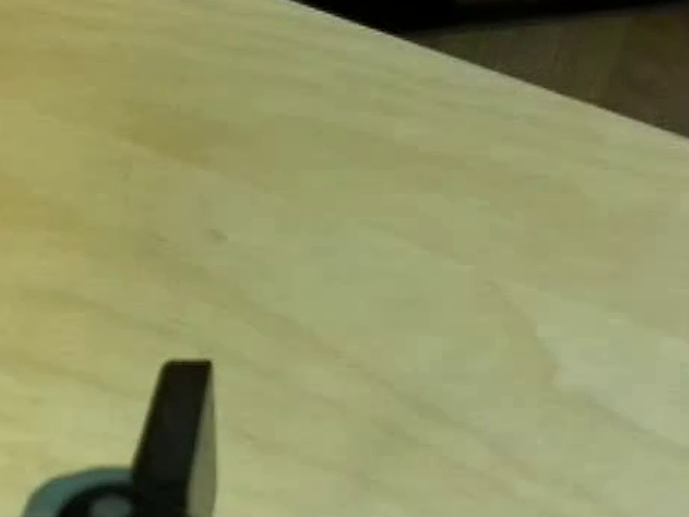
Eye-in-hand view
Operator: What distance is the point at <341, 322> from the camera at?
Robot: Close to 352mm.
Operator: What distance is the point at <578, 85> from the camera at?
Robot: Close to 1021mm.
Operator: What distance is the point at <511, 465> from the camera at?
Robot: Close to 349mm.
